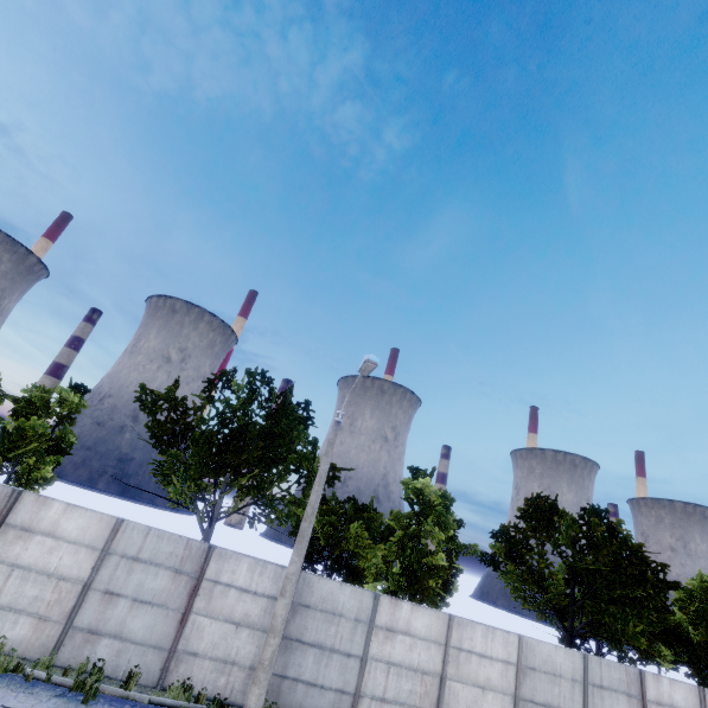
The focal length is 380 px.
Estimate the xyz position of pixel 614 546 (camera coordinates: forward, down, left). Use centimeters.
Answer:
(1694, 857, -1147)

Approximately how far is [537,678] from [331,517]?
30.4 ft

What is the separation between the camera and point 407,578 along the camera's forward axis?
14388 mm

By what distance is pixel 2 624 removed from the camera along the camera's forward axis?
979 cm

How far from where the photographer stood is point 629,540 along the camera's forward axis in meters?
19.3

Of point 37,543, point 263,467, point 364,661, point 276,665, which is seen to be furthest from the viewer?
point 263,467

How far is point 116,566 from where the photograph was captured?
11.0 m

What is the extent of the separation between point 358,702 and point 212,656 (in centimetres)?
478

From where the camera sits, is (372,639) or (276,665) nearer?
(276,665)

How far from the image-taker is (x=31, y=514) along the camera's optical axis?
1077cm

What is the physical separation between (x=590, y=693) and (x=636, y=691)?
7.35 feet

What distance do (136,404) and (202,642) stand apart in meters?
78.9

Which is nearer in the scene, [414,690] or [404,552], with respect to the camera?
[414,690]

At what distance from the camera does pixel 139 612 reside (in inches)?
424

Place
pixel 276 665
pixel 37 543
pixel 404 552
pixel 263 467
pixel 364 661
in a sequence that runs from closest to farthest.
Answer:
pixel 37 543
pixel 276 665
pixel 364 661
pixel 404 552
pixel 263 467

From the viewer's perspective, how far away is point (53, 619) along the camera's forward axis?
10141 millimetres

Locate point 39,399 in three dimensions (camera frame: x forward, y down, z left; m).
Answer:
(15.54, 1.98, 13.18)

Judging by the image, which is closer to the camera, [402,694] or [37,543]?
[37,543]

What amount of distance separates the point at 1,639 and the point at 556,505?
22800mm

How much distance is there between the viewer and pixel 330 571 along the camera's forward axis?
1788 centimetres

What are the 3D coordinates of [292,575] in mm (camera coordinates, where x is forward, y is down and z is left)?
(11053, 6588, 1832)

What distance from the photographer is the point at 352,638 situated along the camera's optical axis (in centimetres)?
1226

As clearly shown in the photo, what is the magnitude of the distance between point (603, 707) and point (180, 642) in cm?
1535
